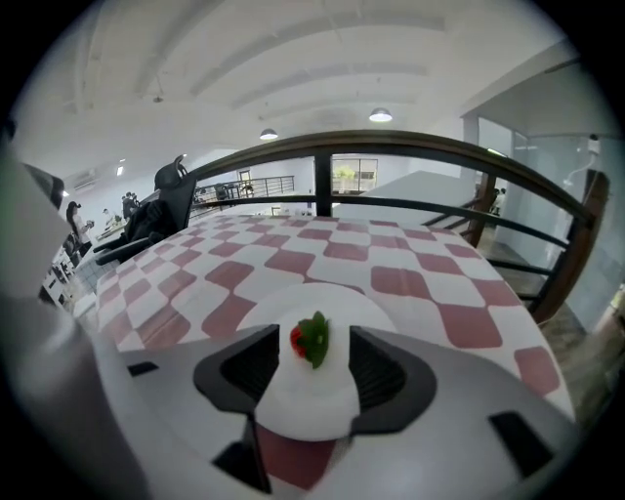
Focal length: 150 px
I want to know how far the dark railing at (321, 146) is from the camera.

45.0 centimetres.

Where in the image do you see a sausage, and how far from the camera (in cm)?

Not in view.

